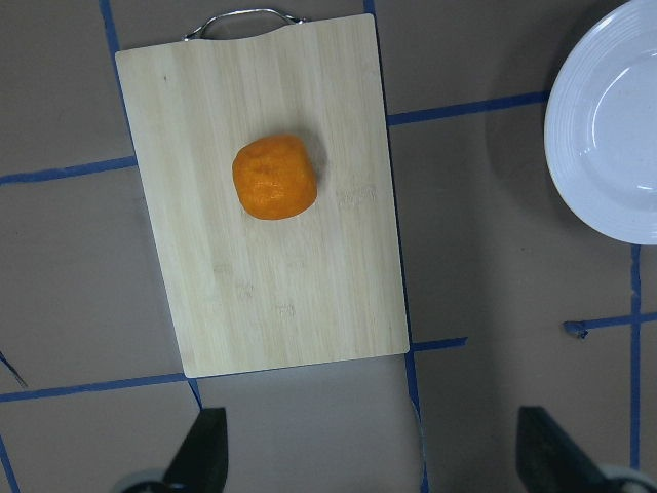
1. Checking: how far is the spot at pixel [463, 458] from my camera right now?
0.535 metres
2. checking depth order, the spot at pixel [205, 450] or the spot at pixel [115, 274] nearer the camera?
the spot at pixel [205, 450]
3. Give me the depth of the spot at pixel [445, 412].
0.523 metres
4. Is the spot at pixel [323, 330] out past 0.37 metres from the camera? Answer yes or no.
yes
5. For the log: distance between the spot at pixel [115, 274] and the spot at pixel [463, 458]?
0.430 metres
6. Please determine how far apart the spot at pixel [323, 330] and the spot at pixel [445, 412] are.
0.166 metres
